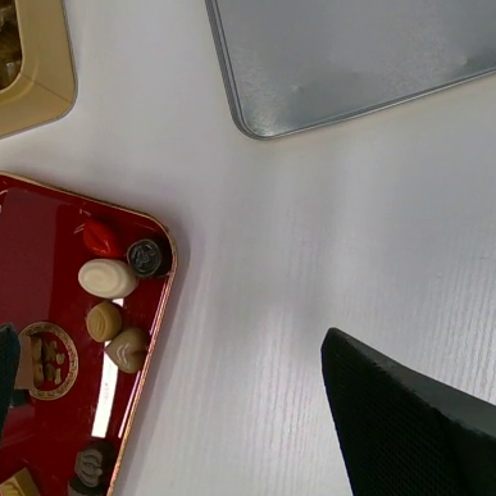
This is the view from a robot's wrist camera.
A gripper closing on the chocolate at (148, 255) needs an opening of about 3 centimetres.
From the viewpoint of this photo, the red tray is 36 centimetres away.
Relative to the camera, the gold box at (40, 95) sits at a depth of 31 centimetres.
The distance between the lens and the chocolate at (148, 255) is 31 centimetres.
